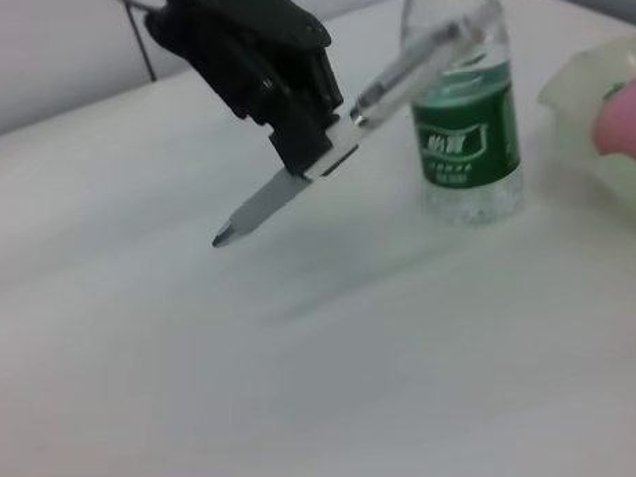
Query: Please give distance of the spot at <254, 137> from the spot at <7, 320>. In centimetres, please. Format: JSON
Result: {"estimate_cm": 24.8}
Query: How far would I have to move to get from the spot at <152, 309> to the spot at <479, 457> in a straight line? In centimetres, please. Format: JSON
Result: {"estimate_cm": 23.3}
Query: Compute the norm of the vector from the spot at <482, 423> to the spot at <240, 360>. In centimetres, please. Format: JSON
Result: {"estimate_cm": 13.8}
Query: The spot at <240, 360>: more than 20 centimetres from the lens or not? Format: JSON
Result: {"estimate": true}
